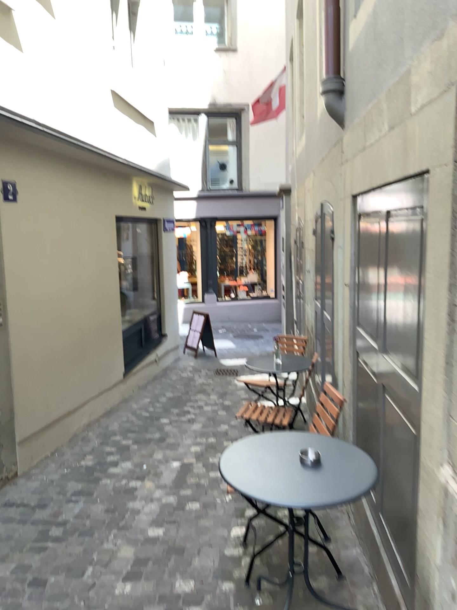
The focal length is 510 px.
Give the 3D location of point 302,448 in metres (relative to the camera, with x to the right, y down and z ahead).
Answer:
(0.28, 0.56, 1.99)

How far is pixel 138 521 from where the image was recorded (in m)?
3.10

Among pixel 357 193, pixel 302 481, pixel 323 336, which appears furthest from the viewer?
pixel 323 336

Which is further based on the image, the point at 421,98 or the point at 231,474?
the point at 231,474

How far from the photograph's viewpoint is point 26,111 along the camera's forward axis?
377 cm

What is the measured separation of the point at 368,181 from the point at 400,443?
115cm

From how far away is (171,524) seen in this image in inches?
120

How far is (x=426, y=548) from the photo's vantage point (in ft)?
5.02

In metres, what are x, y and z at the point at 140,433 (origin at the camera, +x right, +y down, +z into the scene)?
(-0.84, 1.23, 4.80)

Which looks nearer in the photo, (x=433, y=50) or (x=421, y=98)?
(x=433, y=50)

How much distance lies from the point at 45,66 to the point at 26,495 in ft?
11.0

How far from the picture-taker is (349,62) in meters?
2.69

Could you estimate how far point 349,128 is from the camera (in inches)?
108

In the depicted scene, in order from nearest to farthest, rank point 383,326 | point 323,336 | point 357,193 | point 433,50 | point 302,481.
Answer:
point 433,50
point 302,481
point 383,326
point 357,193
point 323,336

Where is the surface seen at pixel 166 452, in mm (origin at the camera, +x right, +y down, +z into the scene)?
(-530, 1259, 4301)

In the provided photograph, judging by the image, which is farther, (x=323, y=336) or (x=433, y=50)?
(x=323, y=336)

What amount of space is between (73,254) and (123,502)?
2391 mm

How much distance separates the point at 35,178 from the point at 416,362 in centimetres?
336

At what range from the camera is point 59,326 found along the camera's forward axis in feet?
14.6

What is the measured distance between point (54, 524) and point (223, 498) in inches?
41.6

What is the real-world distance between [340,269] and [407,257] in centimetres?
128

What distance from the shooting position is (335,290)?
3.25 meters

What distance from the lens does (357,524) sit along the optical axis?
9.19ft
